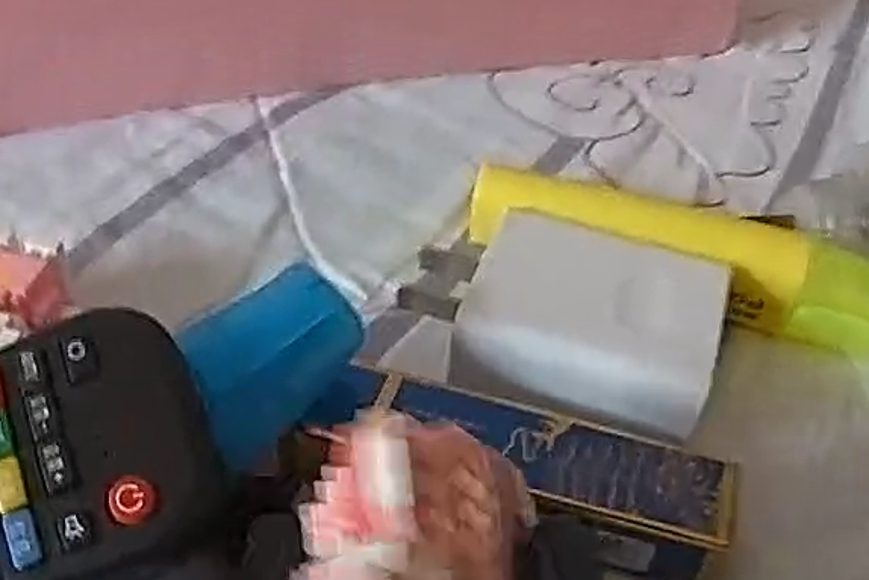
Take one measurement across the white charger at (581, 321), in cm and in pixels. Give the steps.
Actual size ~ 4.8 cm
Edges: (464, 291), (716, 356)
Apparent size = sqrt((716 - 464)**2 + (356 - 291)**2) = 260 px
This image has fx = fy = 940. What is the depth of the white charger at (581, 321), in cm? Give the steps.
Depth = focal length * actual size / apparent size = 940 * 4.8 / 260 = 17.4 cm
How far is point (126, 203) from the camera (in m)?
0.215
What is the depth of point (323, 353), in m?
0.154
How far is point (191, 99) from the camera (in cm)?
24.9
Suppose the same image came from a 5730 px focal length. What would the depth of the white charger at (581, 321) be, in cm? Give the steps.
Depth = focal length * actual size / apparent size = 5730 * 4.8 / 260 = 105.8 cm
